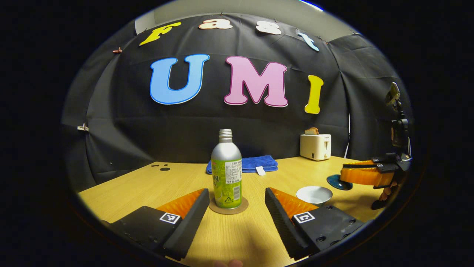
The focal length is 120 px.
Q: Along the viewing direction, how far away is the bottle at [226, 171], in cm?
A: The camera is 21.2 centimeters from the bottle at [226, 171].
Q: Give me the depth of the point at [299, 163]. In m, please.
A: It's roughly 0.558 meters from the lens.
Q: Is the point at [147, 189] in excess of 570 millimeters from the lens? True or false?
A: False.
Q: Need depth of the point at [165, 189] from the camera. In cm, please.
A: It's about 29.6 centimeters away.
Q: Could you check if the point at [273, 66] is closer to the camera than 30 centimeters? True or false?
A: False.
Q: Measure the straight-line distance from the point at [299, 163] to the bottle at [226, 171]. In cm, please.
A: It's about 50.5 centimeters.
